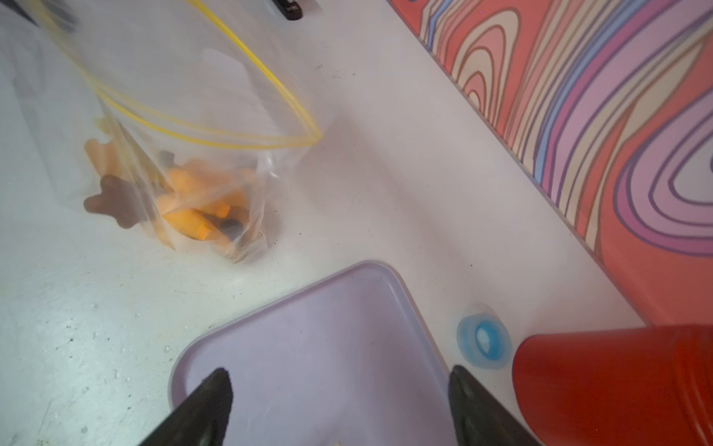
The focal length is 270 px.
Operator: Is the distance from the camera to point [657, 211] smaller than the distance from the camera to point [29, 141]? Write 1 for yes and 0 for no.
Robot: 0
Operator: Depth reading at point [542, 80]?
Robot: Point [542, 80] sits about 41.3 cm away.
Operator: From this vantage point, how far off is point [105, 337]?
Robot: It's about 20.8 cm away.
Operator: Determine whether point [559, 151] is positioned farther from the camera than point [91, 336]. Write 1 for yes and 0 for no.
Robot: 1
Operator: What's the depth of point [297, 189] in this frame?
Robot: Point [297, 189] sits about 31.0 cm away.
